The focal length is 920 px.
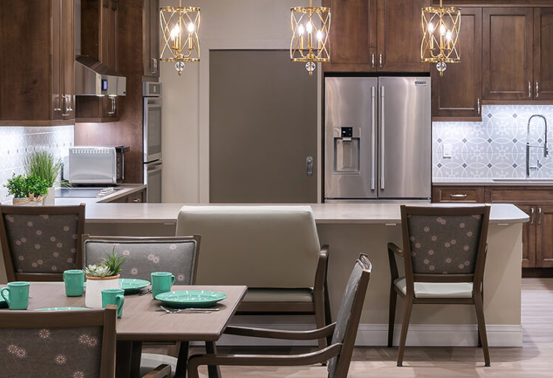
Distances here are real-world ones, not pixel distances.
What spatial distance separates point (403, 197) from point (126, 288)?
178 inches

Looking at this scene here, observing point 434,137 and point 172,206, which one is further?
point 434,137

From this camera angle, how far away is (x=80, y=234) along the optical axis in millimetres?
5111

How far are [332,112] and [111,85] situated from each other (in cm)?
183

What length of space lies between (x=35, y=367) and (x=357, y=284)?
105cm

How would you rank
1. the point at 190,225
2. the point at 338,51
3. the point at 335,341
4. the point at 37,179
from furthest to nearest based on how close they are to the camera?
the point at 338,51
the point at 37,179
the point at 190,225
the point at 335,341

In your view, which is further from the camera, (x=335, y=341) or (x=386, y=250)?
(x=386, y=250)

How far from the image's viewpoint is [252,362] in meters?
2.96

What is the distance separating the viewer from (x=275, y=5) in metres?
8.53

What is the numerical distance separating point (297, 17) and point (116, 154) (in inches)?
81.7

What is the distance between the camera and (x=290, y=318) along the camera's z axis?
5.70 metres

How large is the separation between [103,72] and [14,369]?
4934mm

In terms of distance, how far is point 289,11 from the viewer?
8.58m

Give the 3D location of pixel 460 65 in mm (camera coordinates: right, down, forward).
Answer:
(1643, -1105, 8122)

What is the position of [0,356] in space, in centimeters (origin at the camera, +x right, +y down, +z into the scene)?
(-70, 43, 245)

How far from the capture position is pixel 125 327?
117 inches

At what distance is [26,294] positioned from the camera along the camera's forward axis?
316 cm

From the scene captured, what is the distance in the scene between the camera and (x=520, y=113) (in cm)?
845

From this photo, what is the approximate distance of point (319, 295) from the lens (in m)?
5.04

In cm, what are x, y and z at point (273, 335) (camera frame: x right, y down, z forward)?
(-1, 50, 320)

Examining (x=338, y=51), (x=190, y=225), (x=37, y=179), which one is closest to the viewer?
(x=190, y=225)

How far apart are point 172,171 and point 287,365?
19.5 feet

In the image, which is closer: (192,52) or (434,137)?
(192,52)
